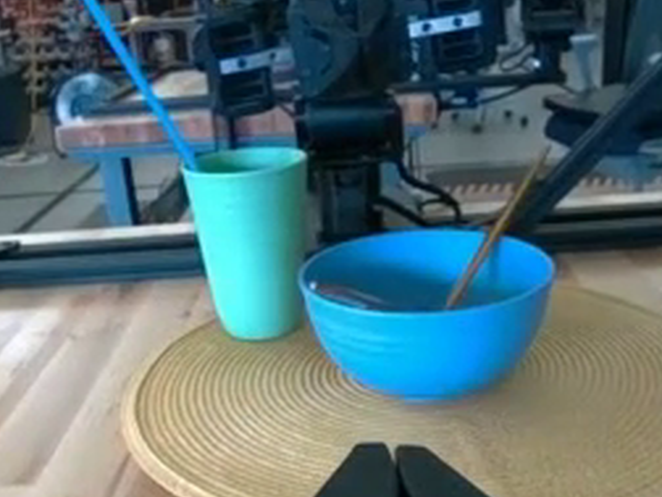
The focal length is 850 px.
Input: To move the bowl near [421, 351] onto the spot where the green cup near [248, 182] is, which way and how far in camera left/right, up/down and forward/back? Report lengths in mm. Positive means right and down and forward. Format: JSON
Output: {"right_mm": -103, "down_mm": -109, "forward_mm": 85}
Input: Looking at the gripper camera image, is the green cup near [248, 182] wider than 31 mm? Format: JSON
Output: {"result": true}
Input: Is the width of the bowl near [421, 351] smaller than 100 mm? Format: JSON
Output: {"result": false}
